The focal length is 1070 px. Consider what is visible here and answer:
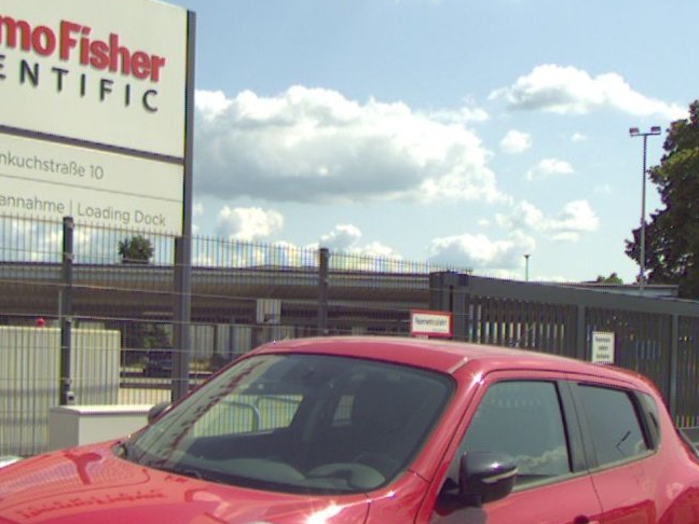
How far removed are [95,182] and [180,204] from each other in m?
0.90

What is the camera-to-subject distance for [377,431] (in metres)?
5.04

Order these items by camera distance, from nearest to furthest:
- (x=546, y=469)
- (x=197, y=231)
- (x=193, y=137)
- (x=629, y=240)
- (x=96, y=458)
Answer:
1. (x=96, y=458)
2. (x=546, y=469)
3. (x=197, y=231)
4. (x=193, y=137)
5. (x=629, y=240)

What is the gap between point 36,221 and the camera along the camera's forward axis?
672 centimetres

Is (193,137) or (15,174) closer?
(15,174)

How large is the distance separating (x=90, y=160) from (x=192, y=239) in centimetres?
116

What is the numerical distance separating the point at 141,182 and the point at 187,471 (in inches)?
225

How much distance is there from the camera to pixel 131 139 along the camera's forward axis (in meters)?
8.86

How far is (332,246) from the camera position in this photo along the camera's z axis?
29.3 feet

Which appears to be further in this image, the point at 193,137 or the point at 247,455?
the point at 193,137

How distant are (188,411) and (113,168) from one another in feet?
15.8

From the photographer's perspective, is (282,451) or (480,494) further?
(480,494)

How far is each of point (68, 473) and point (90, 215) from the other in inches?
206

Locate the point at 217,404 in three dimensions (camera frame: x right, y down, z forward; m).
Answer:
(-0.55, 0.56, 4.29)

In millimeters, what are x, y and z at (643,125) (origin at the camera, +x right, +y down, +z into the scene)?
(10222, -4566, 41034)

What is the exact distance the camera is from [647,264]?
4071 cm

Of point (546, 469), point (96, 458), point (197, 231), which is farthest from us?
point (197, 231)

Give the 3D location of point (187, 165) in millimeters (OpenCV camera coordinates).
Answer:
(-1439, -809, 9335)

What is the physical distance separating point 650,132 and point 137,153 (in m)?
34.6

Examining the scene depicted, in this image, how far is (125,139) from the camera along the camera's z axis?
8.84 meters

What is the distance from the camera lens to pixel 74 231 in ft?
22.9

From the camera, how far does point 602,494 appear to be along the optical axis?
13.6 feet

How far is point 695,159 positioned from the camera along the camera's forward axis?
44.2m
